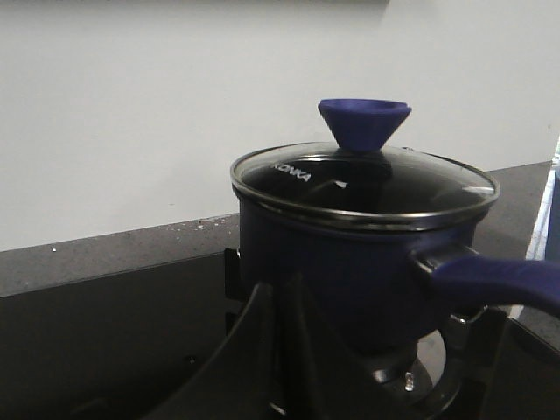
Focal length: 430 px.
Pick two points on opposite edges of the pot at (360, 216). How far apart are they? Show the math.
Physical size ≈ 15.6 cm
Opposite edges: (239, 248), (497, 197)
Size in the image = √((497 − 239)² + (248 − 197)²) = 263 px
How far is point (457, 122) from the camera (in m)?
0.67
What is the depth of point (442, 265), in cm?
21.9
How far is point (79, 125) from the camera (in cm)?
44.7
